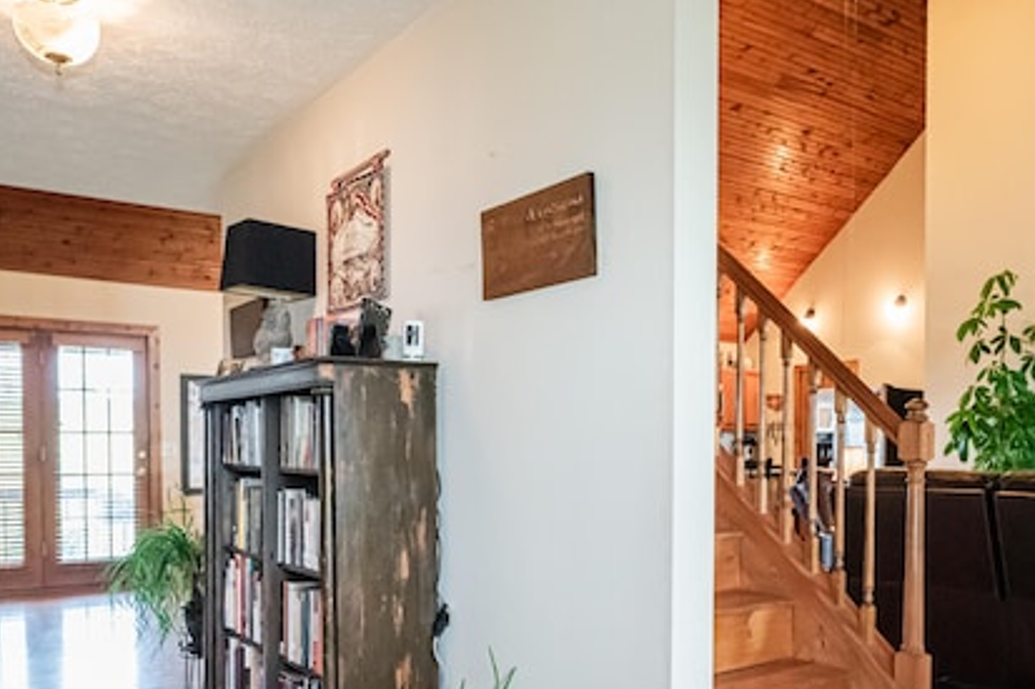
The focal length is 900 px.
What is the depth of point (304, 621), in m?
2.705
